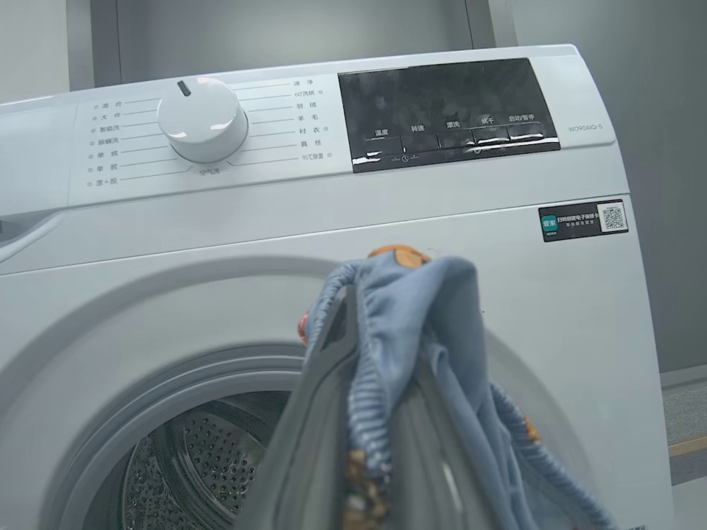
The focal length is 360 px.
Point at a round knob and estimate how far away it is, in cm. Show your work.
Pixel: (201, 116)
Edges: (178, 82), (228, 156)
Size in pixels = sqrt((228 - 178)^2 + (156 - 82)^2) = 89 px
Actual size ≈ 6.1 cm
Distance = focal length * actual size / size in pixels = 360 * 6.1 / 89 = 24.7 cm
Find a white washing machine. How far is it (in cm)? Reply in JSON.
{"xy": [119, 263], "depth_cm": 22.4}
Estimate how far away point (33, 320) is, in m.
0.219
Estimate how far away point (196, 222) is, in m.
0.233
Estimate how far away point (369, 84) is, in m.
0.264
